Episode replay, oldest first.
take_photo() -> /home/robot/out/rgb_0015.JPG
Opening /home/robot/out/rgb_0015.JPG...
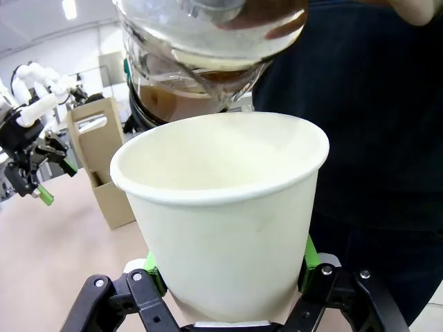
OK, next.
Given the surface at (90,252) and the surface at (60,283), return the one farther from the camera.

The surface at (90,252).

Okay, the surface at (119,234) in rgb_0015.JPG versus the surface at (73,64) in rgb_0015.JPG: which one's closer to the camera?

The surface at (119,234) in rgb_0015.JPG.

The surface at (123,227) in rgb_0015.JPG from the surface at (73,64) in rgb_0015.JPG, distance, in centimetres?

Roughly 619.6 cm.

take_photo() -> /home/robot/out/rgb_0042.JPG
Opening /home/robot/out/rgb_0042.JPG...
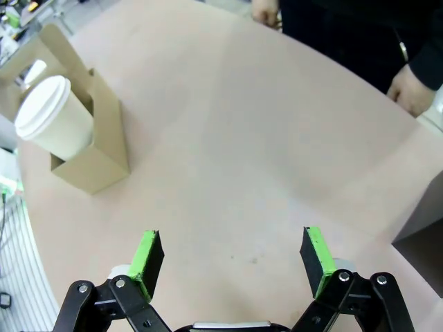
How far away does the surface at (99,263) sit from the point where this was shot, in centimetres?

Roughly 31.5 cm.

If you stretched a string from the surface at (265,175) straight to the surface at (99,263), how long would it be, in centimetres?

Roughly 26.3 cm.

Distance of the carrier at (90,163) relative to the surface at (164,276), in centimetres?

Roughly 17.8 cm.

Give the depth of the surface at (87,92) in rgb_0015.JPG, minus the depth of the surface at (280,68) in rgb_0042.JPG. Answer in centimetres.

489.4 cm.

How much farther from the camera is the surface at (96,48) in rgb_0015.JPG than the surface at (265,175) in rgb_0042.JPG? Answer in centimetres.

476.4 cm.

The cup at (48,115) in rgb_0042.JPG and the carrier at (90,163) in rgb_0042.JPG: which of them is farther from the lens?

The carrier.

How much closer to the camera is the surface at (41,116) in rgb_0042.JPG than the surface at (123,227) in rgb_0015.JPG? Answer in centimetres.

20.5 cm.

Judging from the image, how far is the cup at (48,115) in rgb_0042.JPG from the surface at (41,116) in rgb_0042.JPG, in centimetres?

Roughly 1.1 cm.

